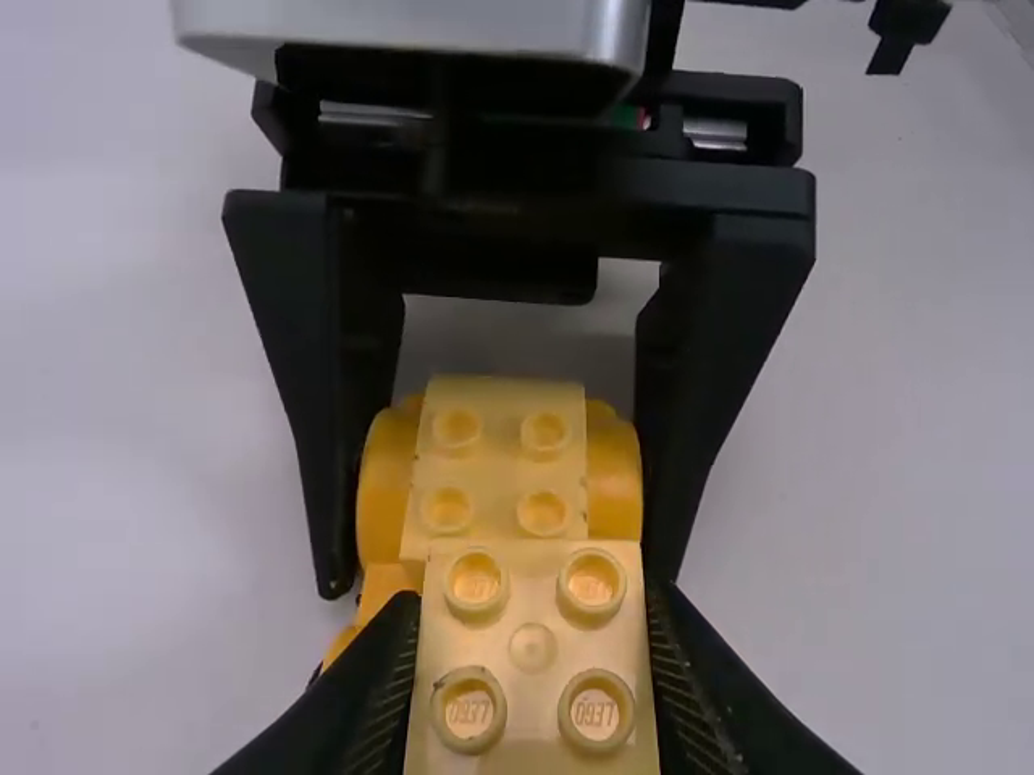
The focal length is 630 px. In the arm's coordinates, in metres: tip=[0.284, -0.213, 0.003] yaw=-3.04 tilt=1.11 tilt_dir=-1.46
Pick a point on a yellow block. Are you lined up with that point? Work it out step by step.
Yellow block: at (533, 646)
Where the gripper would land if lowered straight down: (534, 622)
Error right in the image ≈ -0.001 m
Error up in the image ≈ -0.005 m
Image right, in the arm's axes = (cos(yaw), sin(yaw)) = (cos(-3.04), sin(-3.04)) = (-0.995, -0.101)
Image up, in the arm's axes = (-sin(yaw), cos(yaw)) = (0.101, -0.995)
Move = error right × image right + error up × image up = -0.001 × (-0.995, -0.101) + (-0.005) × (0.101, -0.995) = (0.000, 0.005) m
New position = tip + move = (0.284, -0.213) + (0.000, 0.005) = (0.284, -0.208) m
Length of the move = √(0.000² + 0.005²) = 0.005 m
Lined up (within 0.02 m)? 0.005 < 0.02, so yes
